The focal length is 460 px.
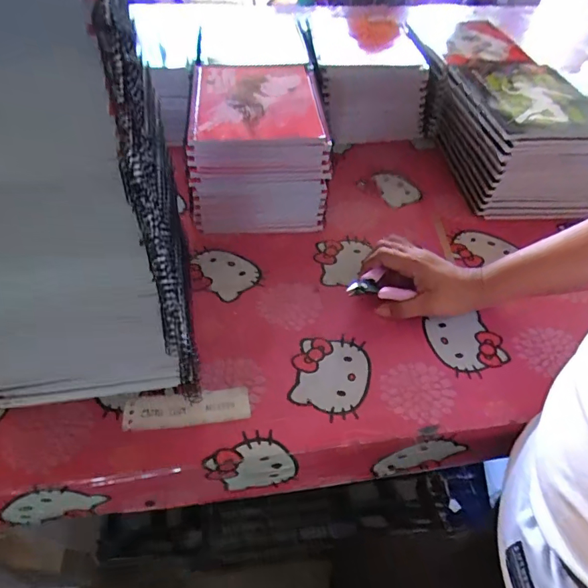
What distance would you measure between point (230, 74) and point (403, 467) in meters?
0.526

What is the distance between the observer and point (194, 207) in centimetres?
53.1

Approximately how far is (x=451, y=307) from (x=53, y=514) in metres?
0.410

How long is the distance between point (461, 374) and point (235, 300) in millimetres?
238

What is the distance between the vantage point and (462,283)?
454 mm

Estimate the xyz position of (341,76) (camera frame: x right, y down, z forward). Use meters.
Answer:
(0.069, -0.318, 0.665)

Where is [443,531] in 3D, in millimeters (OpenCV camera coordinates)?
(269, 427, 819)

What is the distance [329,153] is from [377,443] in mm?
310

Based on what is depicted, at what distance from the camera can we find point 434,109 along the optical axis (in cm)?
69.1

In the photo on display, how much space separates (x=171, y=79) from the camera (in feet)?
1.944

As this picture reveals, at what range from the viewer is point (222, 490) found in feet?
1.342

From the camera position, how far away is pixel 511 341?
46.2cm

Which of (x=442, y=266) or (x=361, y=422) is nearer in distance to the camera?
(x=361, y=422)

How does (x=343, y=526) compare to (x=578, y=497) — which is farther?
(x=343, y=526)

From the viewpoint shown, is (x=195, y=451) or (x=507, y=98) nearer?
(x=195, y=451)

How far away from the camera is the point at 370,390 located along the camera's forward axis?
41.9 centimetres

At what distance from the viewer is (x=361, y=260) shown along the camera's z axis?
53.3 cm

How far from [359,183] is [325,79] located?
160 millimetres

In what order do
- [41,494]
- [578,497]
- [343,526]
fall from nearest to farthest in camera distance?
[578,497] < [41,494] < [343,526]

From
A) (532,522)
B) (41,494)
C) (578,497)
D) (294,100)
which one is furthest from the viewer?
(294,100)

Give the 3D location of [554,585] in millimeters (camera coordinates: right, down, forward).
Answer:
(164, 184, 287)

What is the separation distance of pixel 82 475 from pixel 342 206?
0.421 m

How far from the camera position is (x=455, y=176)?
0.664 m
